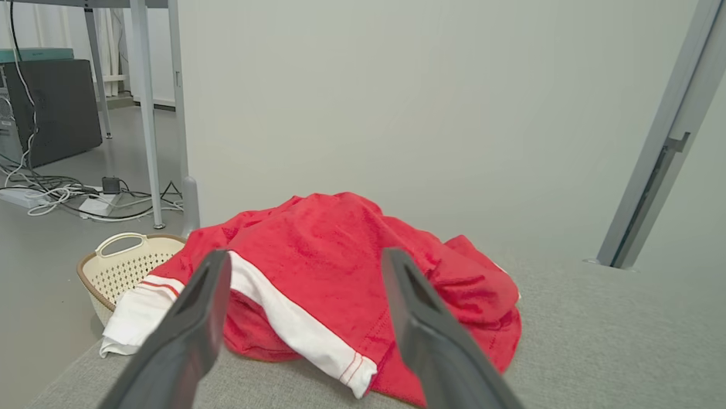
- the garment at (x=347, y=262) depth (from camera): 303 millimeters.
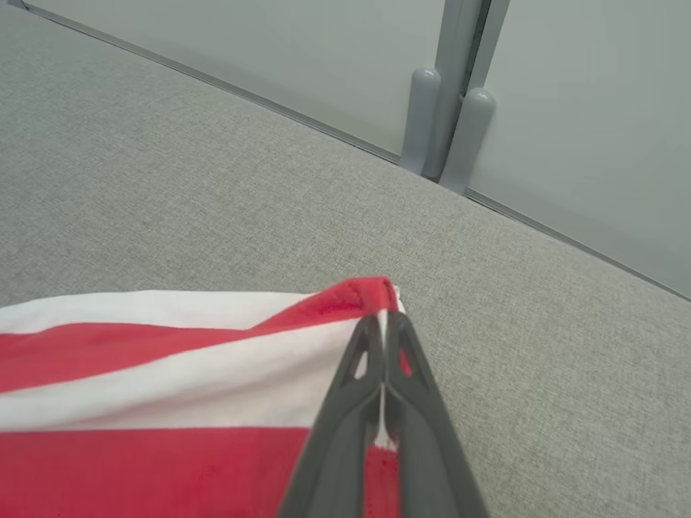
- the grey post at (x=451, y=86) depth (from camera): 500 millimeters.
